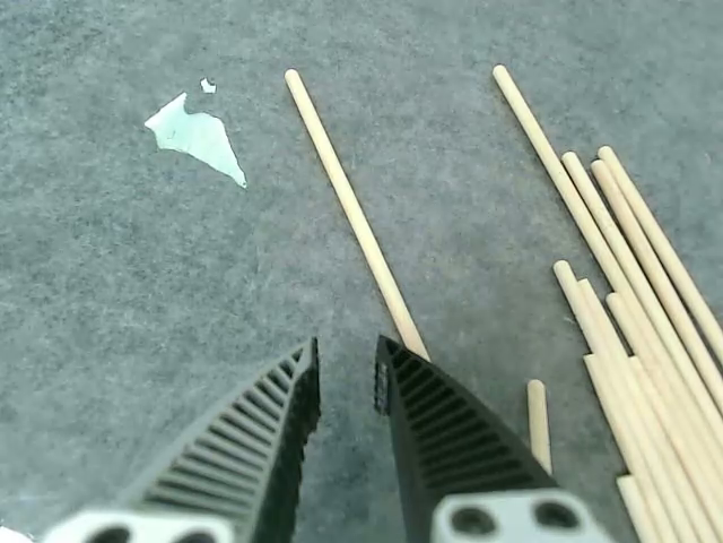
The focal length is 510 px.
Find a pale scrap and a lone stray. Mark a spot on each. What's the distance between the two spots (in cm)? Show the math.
Pale scrap: at (194, 135), depth ≈ 18.9 cm
Lone stray: at (353, 216), depth ≈ 18.4 cm
Gap in the image plane ≈ 6.6 cm
Depth gap = 18.9 - 18.4 = 0.5 cm
Distance = sqrt(gap in the image plane^2 + depth gap^2) = sqrt(6.6^2 + 0.5^2) = 6.6 cm
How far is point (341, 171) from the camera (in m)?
0.190
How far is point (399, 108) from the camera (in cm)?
20.7
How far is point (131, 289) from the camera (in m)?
0.166
